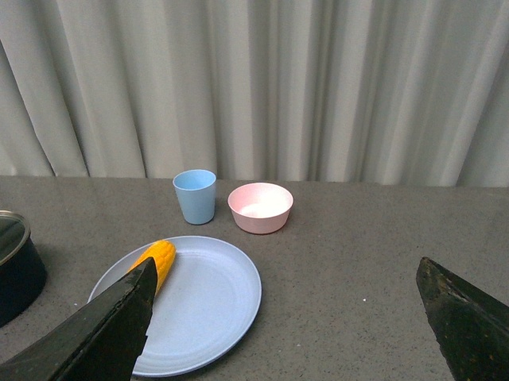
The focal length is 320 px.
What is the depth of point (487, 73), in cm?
58.3
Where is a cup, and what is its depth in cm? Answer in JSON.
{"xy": [202, 202], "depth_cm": 56.4}
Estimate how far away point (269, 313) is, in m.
0.417
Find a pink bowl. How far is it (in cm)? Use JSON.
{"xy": [260, 205], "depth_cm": 63.6}
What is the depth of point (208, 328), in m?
0.392
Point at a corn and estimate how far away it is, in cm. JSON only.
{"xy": [161, 250], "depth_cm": 46.9}
